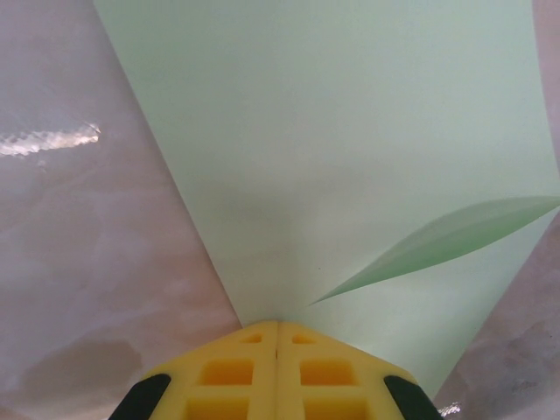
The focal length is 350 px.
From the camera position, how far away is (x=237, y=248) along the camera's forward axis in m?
0.080

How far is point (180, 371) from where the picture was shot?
0.065m

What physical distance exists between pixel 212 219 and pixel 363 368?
1.70 inches

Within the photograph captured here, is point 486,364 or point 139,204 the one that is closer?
point 139,204

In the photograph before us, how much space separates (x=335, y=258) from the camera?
0.088 meters

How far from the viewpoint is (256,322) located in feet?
0.289

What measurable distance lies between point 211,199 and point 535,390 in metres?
0.155

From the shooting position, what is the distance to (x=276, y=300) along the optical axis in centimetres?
8.7

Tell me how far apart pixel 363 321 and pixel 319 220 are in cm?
3.6

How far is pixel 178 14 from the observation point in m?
0.062

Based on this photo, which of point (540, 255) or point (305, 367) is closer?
point (305, 367)

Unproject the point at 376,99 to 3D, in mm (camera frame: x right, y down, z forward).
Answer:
(23, -26, 77)

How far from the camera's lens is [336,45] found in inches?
2.79

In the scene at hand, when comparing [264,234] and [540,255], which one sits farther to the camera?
[540,255]

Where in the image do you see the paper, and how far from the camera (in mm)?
[350,157], 80 mm

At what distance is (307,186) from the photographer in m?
0.079

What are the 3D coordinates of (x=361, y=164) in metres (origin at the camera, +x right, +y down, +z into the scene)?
(0.021, -0.012, 0.082)

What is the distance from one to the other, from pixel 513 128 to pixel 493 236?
3.2cm
